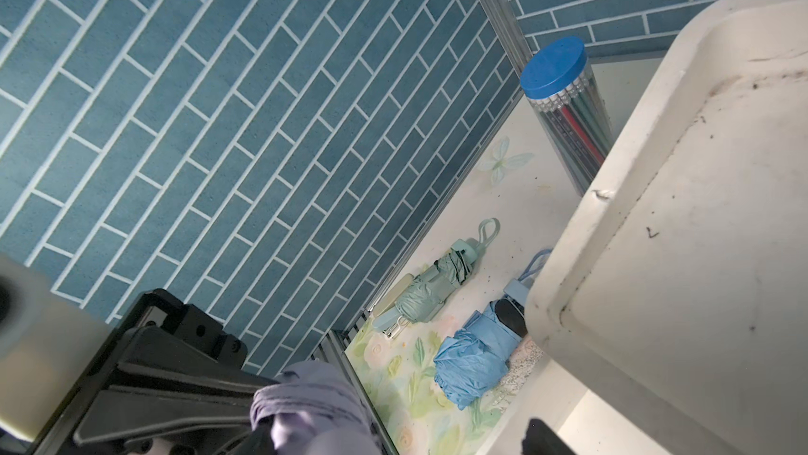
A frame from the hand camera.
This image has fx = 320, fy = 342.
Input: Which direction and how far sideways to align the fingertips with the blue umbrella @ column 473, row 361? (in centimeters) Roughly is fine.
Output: About 11 cm to the right.
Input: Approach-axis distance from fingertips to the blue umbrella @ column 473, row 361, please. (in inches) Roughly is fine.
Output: It's 10 in.
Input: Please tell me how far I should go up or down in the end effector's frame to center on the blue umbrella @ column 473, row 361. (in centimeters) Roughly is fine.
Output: It's 22 cm down.
